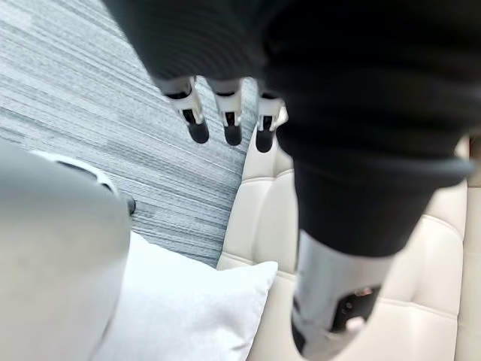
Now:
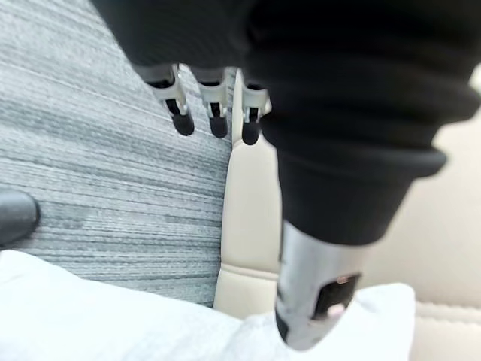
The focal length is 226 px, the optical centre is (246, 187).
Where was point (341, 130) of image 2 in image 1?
on the gripper
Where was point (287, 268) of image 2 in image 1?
moved
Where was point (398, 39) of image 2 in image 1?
on the gripper
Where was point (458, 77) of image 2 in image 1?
on the gripper
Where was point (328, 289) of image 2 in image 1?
on the gripper
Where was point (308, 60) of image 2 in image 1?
on the gripper
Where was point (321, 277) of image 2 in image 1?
moved
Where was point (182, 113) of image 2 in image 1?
moved
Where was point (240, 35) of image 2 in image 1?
on the gripper
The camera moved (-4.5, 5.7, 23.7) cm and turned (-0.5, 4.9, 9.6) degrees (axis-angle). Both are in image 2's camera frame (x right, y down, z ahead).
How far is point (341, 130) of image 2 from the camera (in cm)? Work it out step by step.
Match in image 1: it moves with the camera, so can't triangulate
Depth by eye ≈ 4.0 cm
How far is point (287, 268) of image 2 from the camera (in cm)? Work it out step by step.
Match in image 1: it moved, so can't triangulate
Depth by eye ≈ 5.3 cm
